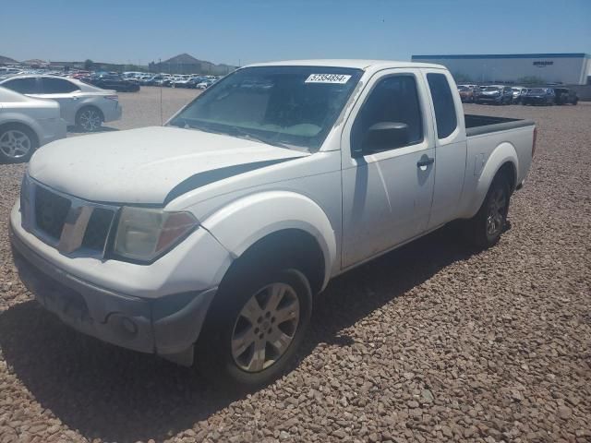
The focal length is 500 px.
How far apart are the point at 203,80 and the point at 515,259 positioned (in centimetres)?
5342

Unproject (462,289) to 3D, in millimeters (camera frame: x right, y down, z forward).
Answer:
(1531, 624, 4578)

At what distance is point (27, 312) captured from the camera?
375 cm

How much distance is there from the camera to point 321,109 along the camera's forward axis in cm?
354

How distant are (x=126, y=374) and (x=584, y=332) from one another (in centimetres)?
338

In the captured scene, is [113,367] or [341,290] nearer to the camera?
[113,367]

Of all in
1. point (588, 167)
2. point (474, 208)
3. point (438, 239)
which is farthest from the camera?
point (588, 167)

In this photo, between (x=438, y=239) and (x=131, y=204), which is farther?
(x=438, y=239)

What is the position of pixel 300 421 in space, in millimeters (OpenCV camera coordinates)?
(28, 1114, 2777)

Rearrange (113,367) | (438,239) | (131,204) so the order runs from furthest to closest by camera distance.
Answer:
(438,239) > (113,367) > (131,204)

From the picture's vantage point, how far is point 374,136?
3.39m

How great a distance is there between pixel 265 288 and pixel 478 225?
3.26 meters

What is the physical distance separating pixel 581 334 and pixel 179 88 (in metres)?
54.7

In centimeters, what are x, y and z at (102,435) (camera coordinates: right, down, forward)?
(-101, 111, 259)

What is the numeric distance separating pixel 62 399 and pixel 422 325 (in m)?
2.55

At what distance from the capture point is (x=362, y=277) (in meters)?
4.77

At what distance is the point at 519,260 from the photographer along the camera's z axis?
5305mm

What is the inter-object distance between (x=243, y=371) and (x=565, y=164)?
10906 mm

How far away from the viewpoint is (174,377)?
122 inches

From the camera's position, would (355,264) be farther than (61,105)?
No

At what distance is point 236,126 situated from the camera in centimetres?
377

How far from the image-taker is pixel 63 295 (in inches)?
103

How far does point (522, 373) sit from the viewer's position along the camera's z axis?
3305mm
